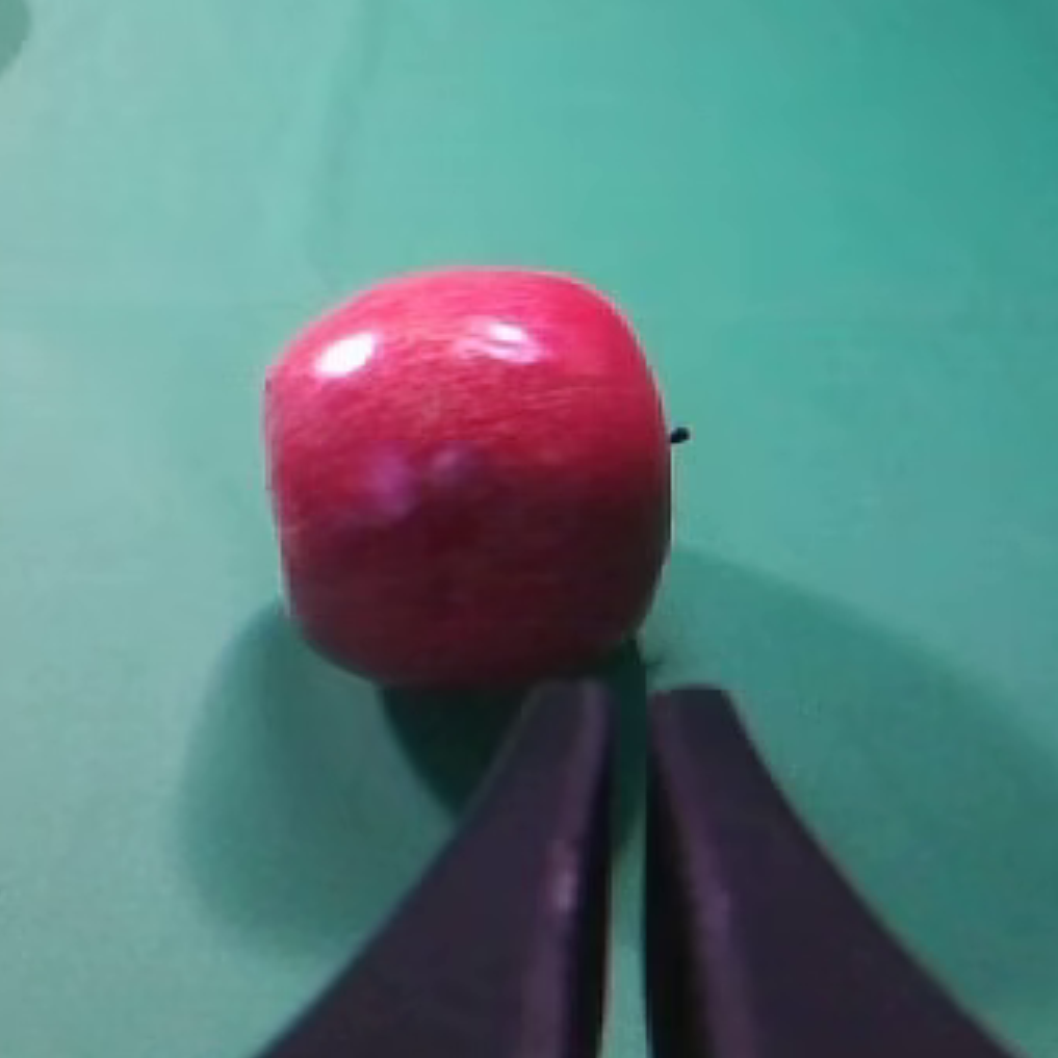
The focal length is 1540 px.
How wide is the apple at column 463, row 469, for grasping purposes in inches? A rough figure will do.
Width-wise, the apple at column 463, row 469 comes in at 3 inches.
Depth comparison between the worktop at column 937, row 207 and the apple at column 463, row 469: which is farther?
Of the worktop at column 937, row 207 and the apple at column 463, row 469, the one with the larger depth is the worktop.
